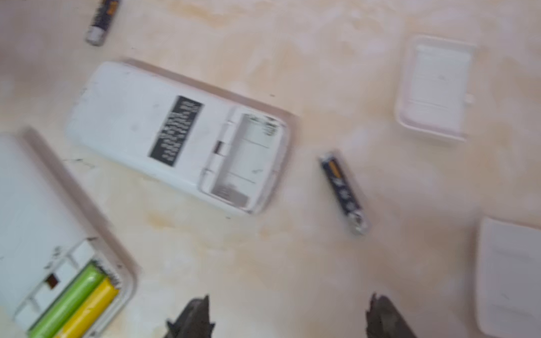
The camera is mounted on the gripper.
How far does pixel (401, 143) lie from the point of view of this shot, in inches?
7.3 in
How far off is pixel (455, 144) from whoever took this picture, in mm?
180 mm
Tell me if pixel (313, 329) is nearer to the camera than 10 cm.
no
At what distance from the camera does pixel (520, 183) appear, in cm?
17.0 cm
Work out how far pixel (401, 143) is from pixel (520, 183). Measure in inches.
2.4 in
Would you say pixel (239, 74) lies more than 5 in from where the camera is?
yes
